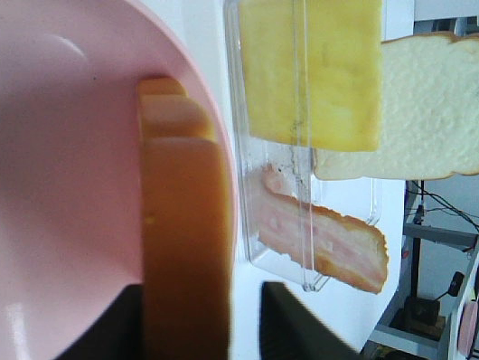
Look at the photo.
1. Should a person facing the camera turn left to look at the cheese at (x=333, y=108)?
Yes.
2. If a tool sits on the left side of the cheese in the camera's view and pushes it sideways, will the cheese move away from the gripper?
Yes.
